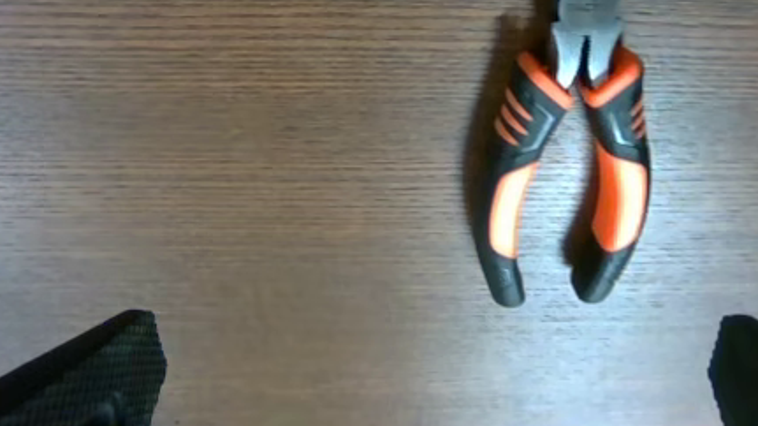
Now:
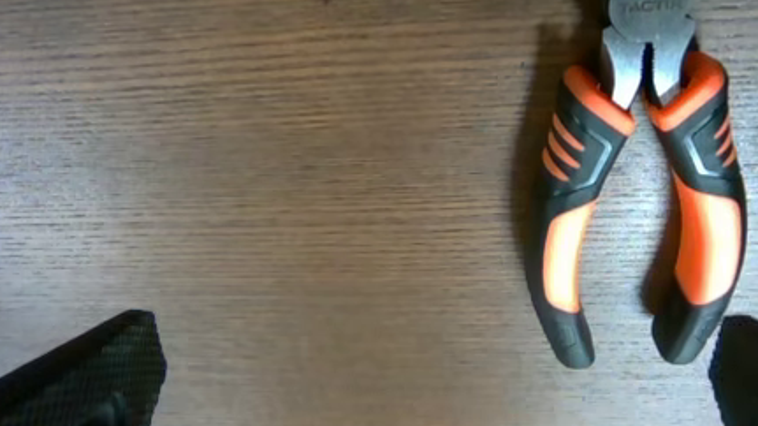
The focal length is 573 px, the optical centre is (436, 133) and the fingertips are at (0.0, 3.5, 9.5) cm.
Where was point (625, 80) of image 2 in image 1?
[567, 64]
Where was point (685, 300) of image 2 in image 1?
[599, 247]
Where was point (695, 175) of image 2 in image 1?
[615, 144]
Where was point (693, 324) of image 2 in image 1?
[605, 268]
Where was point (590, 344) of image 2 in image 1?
[521, 287]
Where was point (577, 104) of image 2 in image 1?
[528, 81]
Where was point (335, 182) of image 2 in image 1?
[312, 142]
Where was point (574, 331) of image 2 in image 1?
[510, 274]
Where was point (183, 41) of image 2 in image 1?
[186, 8]
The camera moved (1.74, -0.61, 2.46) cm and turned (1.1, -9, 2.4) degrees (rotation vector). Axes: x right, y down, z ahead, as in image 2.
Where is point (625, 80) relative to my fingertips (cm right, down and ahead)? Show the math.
Same point in image 1: (567, 64)
Lens distortion: small
With the camera's turn undone = (567, 64) rotated by (-1.1, 9, -2.4) degrees = (663, 64)
Shift in x = 663 - 625 = 38 px
Pixels from centre = 663 - 436 = 227 px
Depth = (focal length * move right - pixels from centre * move ahead) / shift = (573 * 1.74 - 227 * 2.46) / 38 = (997.02 - 558.42) / 38 = 438.6 / 38 = 11.5 cm
Right of the camera = (x - centre x) * depth / focal length = (625 - 436) * 11.5 / 573 = 3.8 cm
Down from the camera = (y - centre y) * depth / focal length = (80 - 133) * 11.5 / 573 = -1.1 cm
From the fingertips = (right, down, depth) - fingertips = (3.8, -1.1, 11.5) - (0.0, 3.5, 9.5) = (3.8, -4.6, 2.0) cm
Between the fingers? no
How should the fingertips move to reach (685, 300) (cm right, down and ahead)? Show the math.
Same point in image 1: (599, 247)
Lens distortion: small
With the camera's turn undone = (599, 247) rotated by (-1.1, 9, -2.4) degrees = (708, 256)
Shift in y = 256 - 300 = -44 px
Pixels from centre = 256 - 133 = 123 px
Depth = (focal length * move down - pixels from centre * move ahead) / shift = (573 * (-0.61) - 123 * 2.46) / (-44) = (-349.53 - 302.58) / (-44) = -652.11 / (-44) = 14.8 cm
Right of the camera = (x - centre x) * depth / focal length = (685 - 436) * 14.8 / 573 = 6.4 cm
Down from the camera = (y - centre y) * depth / focal length = (300 - 133) * 14.8 / 573 = 4.3 cm
From the fingertips = (right, down, depth) - fingertips = (6.4, 4.3, 14.8) - (0.0, 3.5, 9.5) = (6.4, 0.8, 5.3) cm
Between the fingers? no
